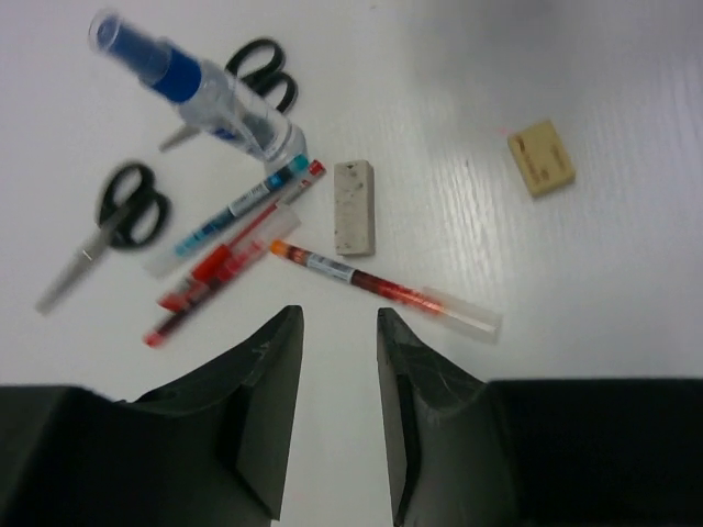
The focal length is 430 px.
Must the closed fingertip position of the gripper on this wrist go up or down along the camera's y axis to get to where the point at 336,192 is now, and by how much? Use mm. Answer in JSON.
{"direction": "up", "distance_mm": 61}

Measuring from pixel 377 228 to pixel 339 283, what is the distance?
39 mm

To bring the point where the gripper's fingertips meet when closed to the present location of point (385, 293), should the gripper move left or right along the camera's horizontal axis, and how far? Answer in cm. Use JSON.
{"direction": "right", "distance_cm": 2.3}

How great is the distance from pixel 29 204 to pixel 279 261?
25.5 cm

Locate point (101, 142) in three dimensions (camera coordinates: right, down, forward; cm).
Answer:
(-20.1, -10.1, 33.7)

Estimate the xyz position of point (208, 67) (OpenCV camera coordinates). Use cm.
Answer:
(-6.7, -9.2, 19.4)

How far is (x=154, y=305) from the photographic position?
0.306 metres

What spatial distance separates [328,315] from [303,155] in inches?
3.98

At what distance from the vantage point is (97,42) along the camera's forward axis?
0.522 ft

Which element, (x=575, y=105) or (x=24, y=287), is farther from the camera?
(x=24, y=287)

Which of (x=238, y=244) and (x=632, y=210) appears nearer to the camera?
(x=632, y=210)

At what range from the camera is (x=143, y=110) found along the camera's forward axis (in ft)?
1.062

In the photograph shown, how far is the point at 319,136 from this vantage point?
268 millimetres

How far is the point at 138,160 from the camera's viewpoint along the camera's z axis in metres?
0.321

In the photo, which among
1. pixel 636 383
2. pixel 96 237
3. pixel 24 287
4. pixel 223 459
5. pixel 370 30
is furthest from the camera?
pixel 24 287

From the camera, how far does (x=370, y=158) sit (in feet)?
0.835

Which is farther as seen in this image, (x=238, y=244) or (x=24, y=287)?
(x=24, y=287)

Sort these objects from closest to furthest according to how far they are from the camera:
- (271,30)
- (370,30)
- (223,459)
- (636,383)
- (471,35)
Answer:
(636,383) → (223,459) → (471,35) → (370,30) → (271,30)

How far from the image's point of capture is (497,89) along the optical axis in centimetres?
23.0

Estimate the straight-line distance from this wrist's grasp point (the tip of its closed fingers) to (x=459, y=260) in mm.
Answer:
105

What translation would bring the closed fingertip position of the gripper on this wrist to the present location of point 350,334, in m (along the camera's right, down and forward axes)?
(0.004, 0.022, 0.101)

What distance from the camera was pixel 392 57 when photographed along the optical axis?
253mm

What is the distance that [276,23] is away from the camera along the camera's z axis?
0.935ft

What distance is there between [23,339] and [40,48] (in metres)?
0.254

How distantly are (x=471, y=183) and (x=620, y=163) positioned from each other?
71 mm

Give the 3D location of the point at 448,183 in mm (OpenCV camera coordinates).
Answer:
(52, -47, 236)

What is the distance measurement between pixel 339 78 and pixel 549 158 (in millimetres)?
135
